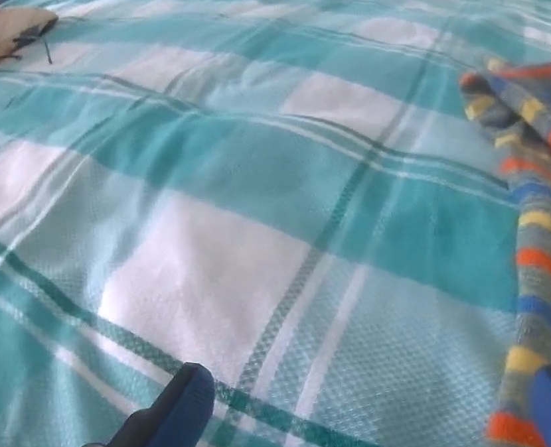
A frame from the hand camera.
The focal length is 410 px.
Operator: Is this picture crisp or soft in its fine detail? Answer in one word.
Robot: Soft
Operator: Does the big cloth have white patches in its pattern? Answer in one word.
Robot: Yes
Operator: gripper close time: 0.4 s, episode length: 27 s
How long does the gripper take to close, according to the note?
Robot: 0.4 s
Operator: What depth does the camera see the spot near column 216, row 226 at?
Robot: 0.19m
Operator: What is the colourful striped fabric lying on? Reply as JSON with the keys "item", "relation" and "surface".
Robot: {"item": "striped fabric", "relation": "on", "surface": "checked cloth"}
